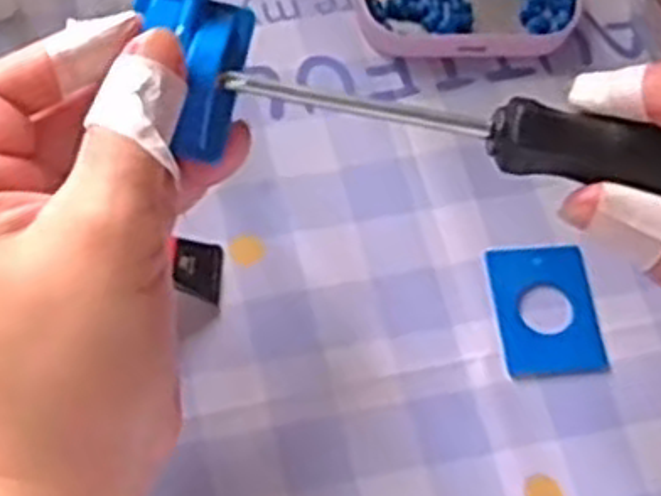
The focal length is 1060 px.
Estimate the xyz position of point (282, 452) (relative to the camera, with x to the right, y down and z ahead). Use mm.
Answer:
(-16, 63, 333)

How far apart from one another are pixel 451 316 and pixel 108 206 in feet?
0.476

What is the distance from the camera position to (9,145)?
0.864 feet

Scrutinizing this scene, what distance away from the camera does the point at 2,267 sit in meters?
0.241

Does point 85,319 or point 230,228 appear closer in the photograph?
point 85,319

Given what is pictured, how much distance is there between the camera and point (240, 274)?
1.150 feet

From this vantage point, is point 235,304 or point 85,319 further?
point 235,304

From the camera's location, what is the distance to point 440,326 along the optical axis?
35.4 cm

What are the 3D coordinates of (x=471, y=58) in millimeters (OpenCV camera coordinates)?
(51, -70, 391)

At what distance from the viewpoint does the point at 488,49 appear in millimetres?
387

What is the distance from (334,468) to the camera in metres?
0.334

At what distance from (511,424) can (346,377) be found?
0.174ft

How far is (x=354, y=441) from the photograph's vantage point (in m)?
0.337

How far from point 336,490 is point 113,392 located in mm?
109

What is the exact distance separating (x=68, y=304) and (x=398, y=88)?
0.600 ft

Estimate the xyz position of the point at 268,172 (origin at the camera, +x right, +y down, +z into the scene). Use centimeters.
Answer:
(-2.2, -2.6, 36.6)

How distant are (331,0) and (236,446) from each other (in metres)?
0.169

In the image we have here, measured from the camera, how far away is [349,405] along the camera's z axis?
34.1 centimetres

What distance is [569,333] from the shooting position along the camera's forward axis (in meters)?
0.356

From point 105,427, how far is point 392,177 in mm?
162
